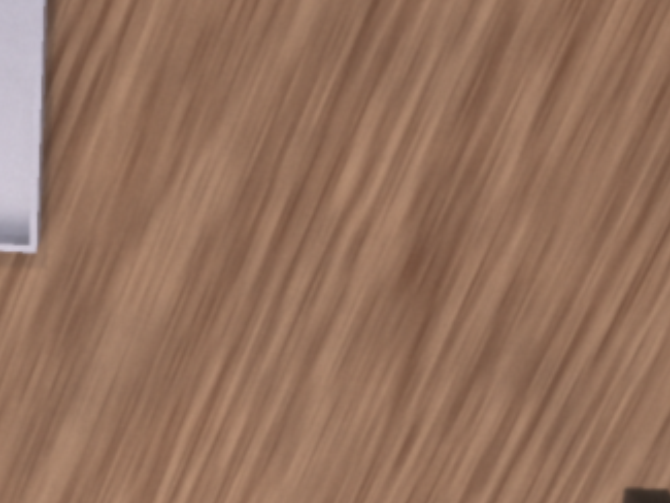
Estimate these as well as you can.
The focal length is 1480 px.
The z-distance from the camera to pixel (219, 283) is four hundred thirty-seven millimetres.
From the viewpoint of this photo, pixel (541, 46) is four hundred twenty-three millimetres away.
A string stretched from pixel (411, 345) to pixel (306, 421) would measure forty millimetres.
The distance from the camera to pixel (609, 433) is four hundred sixty-three millimetres.
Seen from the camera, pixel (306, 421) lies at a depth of four hundred fifty-three millimetres.
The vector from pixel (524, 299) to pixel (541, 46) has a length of seventy-six millimetres.
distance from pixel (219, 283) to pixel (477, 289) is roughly seventy-seven millimetres
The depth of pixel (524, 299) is four hundred forty-seven millimetres.
